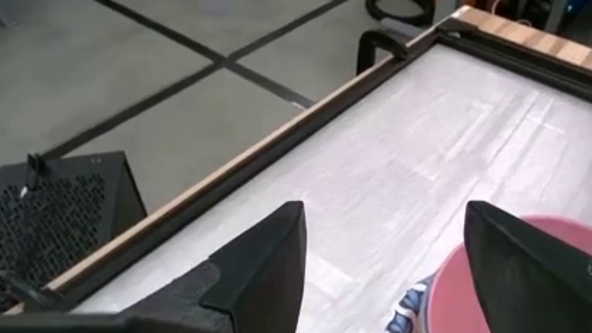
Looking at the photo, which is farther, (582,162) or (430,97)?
(430,97)

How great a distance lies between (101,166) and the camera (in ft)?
3.75

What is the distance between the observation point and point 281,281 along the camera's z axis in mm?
84

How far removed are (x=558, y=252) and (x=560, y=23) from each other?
2845 millimetres

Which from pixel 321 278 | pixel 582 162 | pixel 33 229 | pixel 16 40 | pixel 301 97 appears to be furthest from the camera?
pixel 16 40

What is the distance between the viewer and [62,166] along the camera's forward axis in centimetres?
114.5

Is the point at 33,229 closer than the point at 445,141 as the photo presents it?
No

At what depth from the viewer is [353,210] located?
0.56 metres

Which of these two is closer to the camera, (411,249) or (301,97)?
(411,249)

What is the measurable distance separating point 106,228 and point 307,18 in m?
2.42

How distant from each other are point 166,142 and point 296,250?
2121mm

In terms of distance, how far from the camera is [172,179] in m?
1.95

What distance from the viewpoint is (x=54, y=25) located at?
3.04 meters

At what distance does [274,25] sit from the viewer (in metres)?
3.01

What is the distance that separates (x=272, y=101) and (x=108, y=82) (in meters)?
0.90

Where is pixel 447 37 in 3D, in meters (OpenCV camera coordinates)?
(0.300, -0.256, 0.863)

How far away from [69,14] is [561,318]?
142.83 inches

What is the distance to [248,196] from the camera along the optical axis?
58.3 centimetres

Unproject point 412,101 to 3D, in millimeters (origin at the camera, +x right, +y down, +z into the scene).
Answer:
(192, -106, 727)

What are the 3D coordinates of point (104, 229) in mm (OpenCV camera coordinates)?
(-395, 130, 998)

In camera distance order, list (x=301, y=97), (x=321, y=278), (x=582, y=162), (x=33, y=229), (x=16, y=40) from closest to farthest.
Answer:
(x=321, y=278) < (x=582, y=162) < (x=33, y=229) < (x=301, y=97) < (x=16, y=40)

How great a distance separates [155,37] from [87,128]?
933 millimetres

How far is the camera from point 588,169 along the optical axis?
59.4 centimetres
